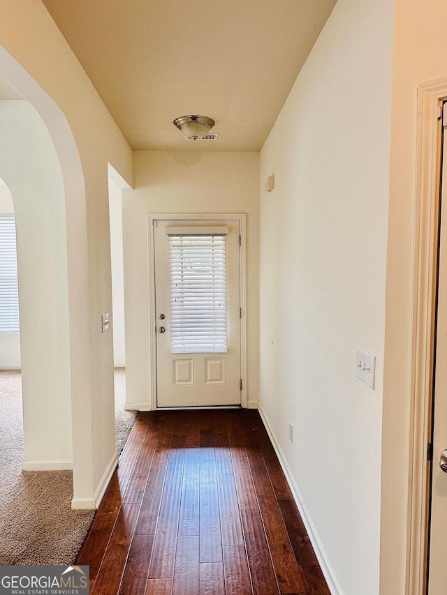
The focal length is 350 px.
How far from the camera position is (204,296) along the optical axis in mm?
3725

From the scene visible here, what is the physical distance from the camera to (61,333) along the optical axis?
8.52 feet

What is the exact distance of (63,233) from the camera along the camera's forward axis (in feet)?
8.30

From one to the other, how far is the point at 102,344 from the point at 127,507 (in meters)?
1.08

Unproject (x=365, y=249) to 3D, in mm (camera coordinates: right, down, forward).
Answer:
(541, -184, 1319)

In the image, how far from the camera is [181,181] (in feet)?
11.9

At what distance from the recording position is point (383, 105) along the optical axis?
1179 mm

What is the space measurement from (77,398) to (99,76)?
2.04 metres

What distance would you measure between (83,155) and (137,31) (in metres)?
0.73

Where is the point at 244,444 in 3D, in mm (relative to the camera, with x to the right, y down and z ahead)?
(181, 1297, 3049)

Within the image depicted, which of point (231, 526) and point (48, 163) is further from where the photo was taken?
point (48, 163)

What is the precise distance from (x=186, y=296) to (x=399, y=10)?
9.58 feet

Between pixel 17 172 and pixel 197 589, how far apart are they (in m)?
2.78

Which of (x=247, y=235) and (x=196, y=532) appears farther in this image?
(x=247, y=235)

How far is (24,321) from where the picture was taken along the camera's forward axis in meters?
2.58

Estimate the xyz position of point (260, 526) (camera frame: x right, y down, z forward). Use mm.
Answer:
(222, 1368, 2062)

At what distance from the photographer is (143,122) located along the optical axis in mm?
2859

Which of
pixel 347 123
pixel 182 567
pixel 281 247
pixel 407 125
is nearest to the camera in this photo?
pixel 407 125

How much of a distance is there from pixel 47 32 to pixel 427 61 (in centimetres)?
163

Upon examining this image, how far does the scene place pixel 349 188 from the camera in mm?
1457

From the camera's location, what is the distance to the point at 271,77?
2188mm

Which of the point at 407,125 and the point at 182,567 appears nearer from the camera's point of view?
the point at 407,125

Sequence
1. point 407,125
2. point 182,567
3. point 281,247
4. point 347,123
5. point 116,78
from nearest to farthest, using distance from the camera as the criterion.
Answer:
1. point 407,125
2. point 347,123
3. point 182,567
4. point 116,78
5. point 281,247
